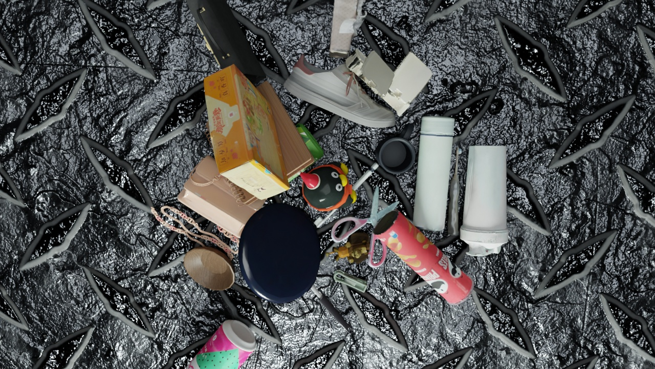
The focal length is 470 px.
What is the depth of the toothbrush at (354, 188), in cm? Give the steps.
Edge pixels: (316, 225), (378, 164)
True size parallel to the image plane ≈ 18.5 cm
Apparent size = √((378 - 316)² + (225 - 164)²) = 87 px
Depth = focal length × true size / apparent size = 470 × 18.5 / 87 = 99.9 cm
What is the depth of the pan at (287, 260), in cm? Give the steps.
Edge pixels: (256, 211), (350, 330)
True size parallel to the image plane ≈ 31.3 cm
Apparent size = √((350 - 256)² + (330 - 211)²) = 152 px
Depth = focal length × true size / apparent size = 470 × 31.3 / 152 = 96.8 cm
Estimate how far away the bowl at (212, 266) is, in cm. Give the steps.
Edge pixels: (185, 268), (233, 268)
True size parallel to the image plane ≈ 10.2 cm
Apparent size = 233 - 185 = 48 px
Depth = focal length × true size / apparent size = 470 × 10.2 / 48 = 99.9 cm
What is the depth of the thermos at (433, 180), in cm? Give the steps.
Edge pixels: (438, 116), (428, 230)
True size parallel to the image plane ≈ 23.3 cm
Apparent size = √((438 - 428)² + (230 - 116)²) = 114 px
Depth = focal length × true size / apparent size = 470 × 23.3 / 114 = 96.1 cm
